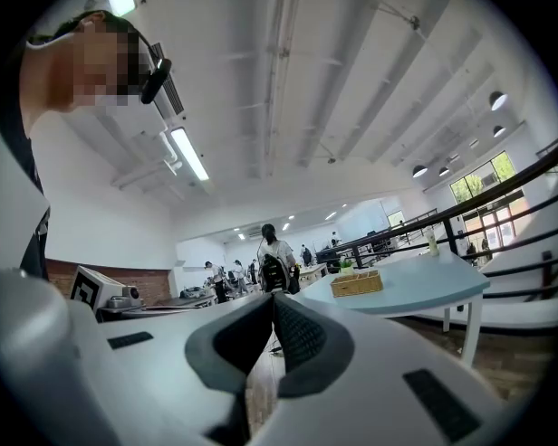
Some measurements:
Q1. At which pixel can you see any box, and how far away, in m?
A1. x=357, y=284, 0.69m

